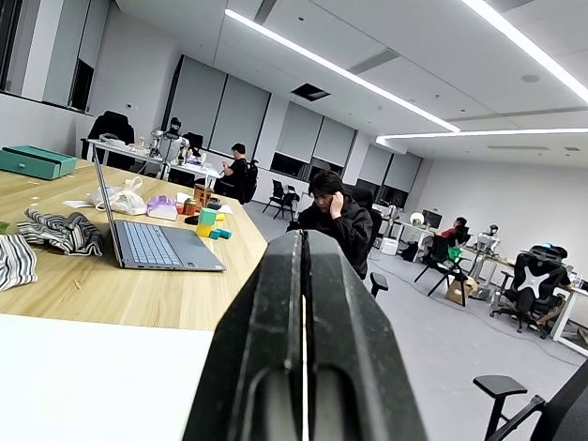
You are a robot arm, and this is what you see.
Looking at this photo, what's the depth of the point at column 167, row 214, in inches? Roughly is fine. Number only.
42

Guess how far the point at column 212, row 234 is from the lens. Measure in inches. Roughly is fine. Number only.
40

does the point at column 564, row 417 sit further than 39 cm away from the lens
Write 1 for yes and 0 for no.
1

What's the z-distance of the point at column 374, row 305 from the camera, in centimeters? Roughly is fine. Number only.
6

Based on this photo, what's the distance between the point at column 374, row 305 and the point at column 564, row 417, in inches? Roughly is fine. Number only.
43

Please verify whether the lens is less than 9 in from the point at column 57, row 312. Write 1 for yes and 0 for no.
0

